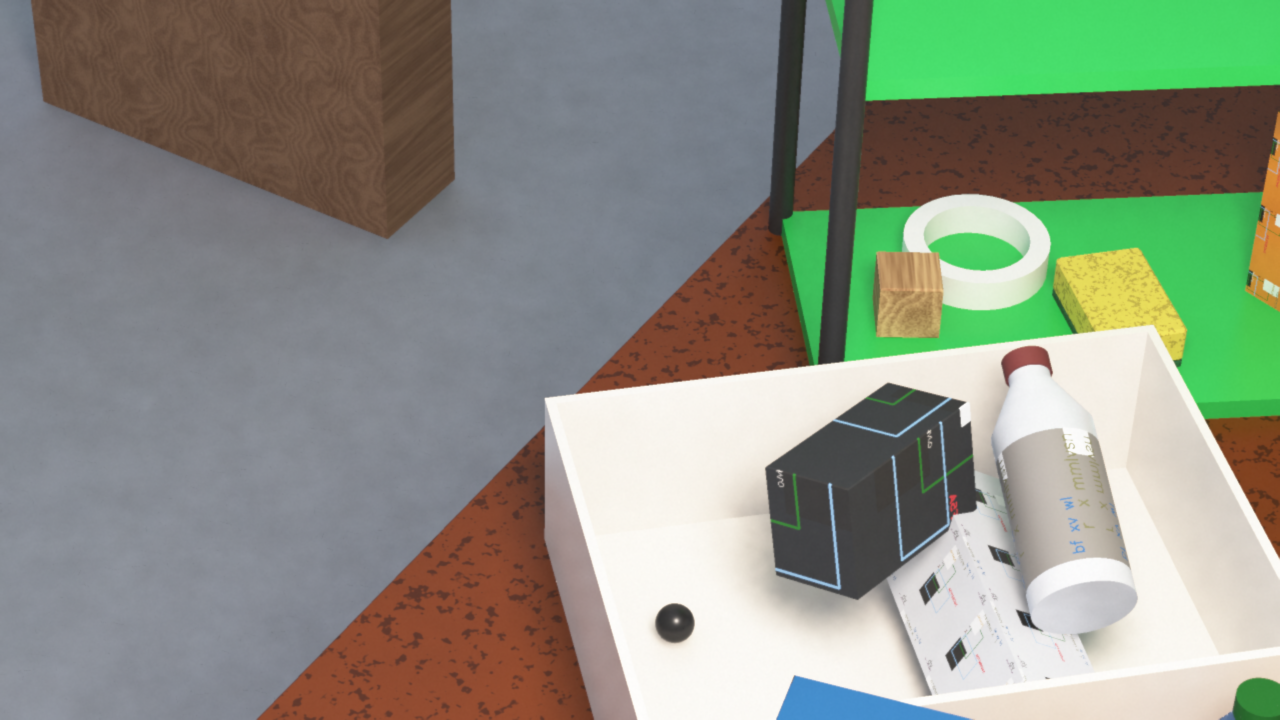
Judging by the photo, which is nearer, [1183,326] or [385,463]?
[1183,326]

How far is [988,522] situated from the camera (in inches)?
75.36

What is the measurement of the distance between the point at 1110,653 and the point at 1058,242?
1.336 ft

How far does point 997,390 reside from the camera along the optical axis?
6.575 feet

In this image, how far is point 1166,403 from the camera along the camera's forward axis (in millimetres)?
1980

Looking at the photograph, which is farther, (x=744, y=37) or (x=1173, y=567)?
(x=744, y=37)

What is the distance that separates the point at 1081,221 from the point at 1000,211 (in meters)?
0.071

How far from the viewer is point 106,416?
3.458 m

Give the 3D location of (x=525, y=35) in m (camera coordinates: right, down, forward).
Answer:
(-0.150, -0.425, 4.062)

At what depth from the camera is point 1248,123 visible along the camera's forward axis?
239.0 cm

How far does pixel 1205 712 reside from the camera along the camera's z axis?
179.3cm

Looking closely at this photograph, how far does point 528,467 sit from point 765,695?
25.9 centimetres

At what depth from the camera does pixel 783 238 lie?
2258mm

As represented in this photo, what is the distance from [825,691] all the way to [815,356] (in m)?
0.535

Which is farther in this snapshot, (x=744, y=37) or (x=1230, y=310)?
(x=744, y=37)

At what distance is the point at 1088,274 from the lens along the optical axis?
216.0cm

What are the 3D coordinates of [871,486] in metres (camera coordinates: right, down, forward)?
(0.136, 0.074, 1.819)

